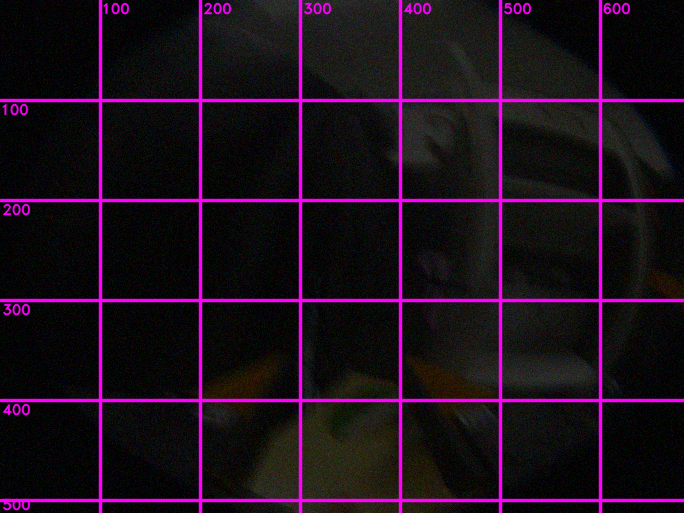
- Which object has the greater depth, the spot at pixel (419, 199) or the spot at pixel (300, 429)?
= spot at pixel (419, 199)
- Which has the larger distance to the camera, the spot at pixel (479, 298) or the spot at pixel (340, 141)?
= spot at pixel (340, 141)
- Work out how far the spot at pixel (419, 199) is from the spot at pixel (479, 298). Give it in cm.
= 63.9
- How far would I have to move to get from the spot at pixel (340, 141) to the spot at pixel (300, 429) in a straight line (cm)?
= 107.7
